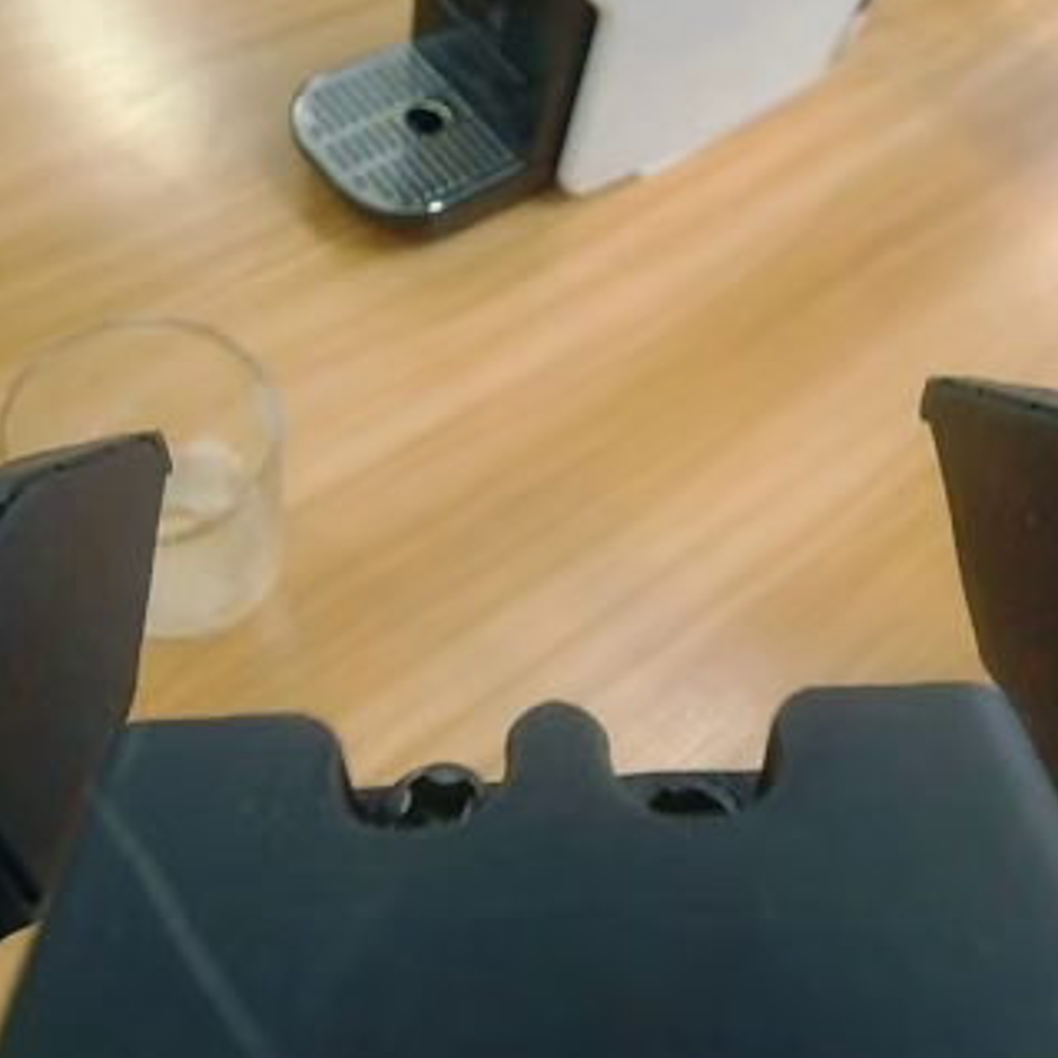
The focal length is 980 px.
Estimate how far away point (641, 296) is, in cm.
42.9
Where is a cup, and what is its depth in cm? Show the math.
Location: (177, 376)
Endpoints: (73, 338), (273, 585)
Size in the image = √((273 − 73)² + (585 − 338)²) = 318 px
True size ≈ 10.0 cm
Depth = focal length × true size ÷ size in the image = 980 × 10.0 ÷ 318 = 30.8 cm
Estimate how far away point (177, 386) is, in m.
0.339
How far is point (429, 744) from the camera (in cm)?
32.6
